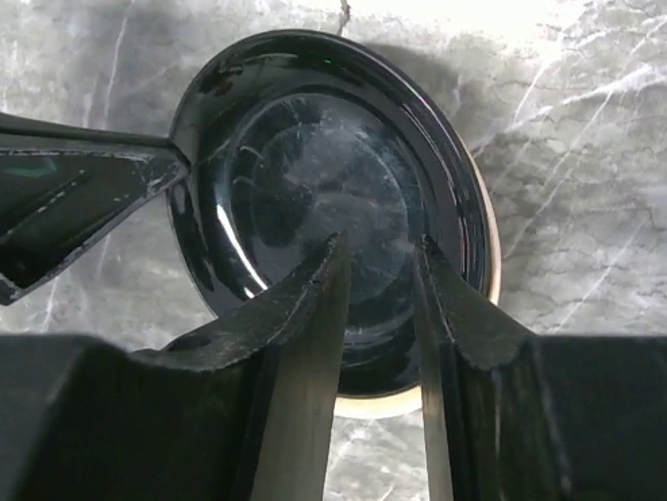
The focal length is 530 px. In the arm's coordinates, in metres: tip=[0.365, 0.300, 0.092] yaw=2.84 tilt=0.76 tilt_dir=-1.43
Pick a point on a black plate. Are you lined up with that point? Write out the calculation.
Black plate: at (311, 141)
Where the gripper would land, going straight down: (437, 206)
Offset right in the image ≈ -0.061 m
Offset up in the image ≈ 0.020 m
Image right, in the arm's axes = (cos(yaw), sin(yaw)) = (cos(2.84), sin(2.84)) = (-0.955, 0.297)
Image up, in the arm's axes = (-sin(yaw), cos(yaw)) = (-0.297, -0.955)
Move = offset right × image right + offset up × image up = -0.061 × (-0.955, 0.297) + 0.020 × (-0.297, -0.955) = (0.052, -0.037) m
Goal = tip + move = (0.365, 0.300) + (0.052, -0.037) = (0.417, 0.263) m
Length of the move = √(0.052² + (-0.037)²) = 0.064 m
Lined up (within 0.02 m)? 0.064 ≥ 0.02, so no
